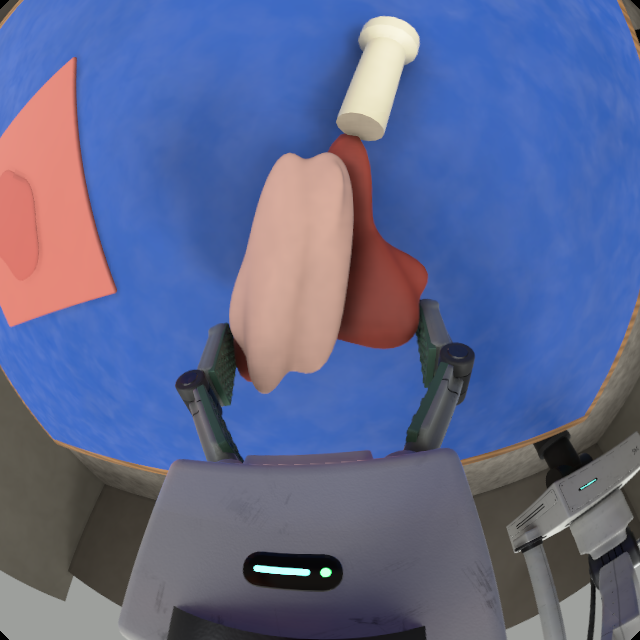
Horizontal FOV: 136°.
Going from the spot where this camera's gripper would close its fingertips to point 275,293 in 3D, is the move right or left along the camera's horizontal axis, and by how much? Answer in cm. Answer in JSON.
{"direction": "left", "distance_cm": 2.1}

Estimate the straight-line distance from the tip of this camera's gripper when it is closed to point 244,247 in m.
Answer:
0.101

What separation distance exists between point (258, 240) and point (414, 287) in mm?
81

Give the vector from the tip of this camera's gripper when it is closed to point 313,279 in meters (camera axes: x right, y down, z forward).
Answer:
(-0.004, -0.025, -0.041)

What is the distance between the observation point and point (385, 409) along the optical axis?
0.951 feet

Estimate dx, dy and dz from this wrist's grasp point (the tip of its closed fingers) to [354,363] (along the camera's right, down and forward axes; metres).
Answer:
(0.032, 0.035, 0.099)

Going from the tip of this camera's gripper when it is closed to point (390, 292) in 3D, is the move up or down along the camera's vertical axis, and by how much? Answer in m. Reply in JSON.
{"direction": "up", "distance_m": 0.021}

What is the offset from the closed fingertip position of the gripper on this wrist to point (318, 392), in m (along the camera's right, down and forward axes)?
(-0.003, 0.069, 0.119)

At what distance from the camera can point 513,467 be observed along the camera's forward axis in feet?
6.120

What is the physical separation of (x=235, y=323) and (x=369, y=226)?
0.088 meters

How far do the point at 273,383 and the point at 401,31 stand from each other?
0.221m

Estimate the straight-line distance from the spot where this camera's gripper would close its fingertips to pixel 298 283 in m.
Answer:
0.049

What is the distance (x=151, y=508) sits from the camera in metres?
2.331

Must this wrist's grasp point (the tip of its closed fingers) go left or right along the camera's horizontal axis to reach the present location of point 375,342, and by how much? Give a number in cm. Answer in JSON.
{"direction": "right", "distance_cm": 2.7}

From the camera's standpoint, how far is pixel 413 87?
0.450 ft

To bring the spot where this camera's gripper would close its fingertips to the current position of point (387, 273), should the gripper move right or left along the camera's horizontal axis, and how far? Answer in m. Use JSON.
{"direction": "right", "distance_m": 0.032}

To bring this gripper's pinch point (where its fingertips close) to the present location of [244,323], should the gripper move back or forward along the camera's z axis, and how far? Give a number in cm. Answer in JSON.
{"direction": "back", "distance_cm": 2.7}

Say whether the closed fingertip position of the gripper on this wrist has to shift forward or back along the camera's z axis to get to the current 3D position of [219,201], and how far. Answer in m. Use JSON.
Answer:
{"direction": "forward", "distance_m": 0.027}

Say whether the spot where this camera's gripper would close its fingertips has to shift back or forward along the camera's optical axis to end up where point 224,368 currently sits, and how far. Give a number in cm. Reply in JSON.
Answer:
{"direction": "back", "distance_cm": 2.6}

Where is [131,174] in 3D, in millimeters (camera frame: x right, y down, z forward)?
(-163, -126, 168)
